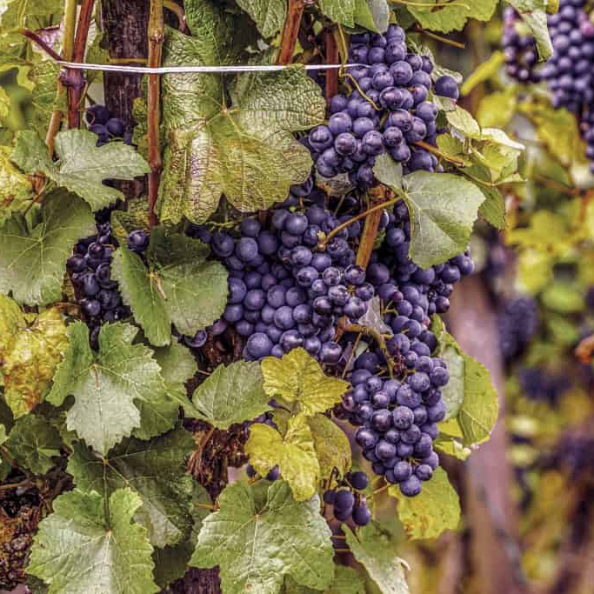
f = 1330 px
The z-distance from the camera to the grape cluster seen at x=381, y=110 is 0.83 meters.
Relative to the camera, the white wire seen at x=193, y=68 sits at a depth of 0.84 meters.
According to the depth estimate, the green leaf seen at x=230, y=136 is 0.85 meters from the camera.
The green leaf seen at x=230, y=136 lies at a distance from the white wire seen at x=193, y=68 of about 0.05 meters.
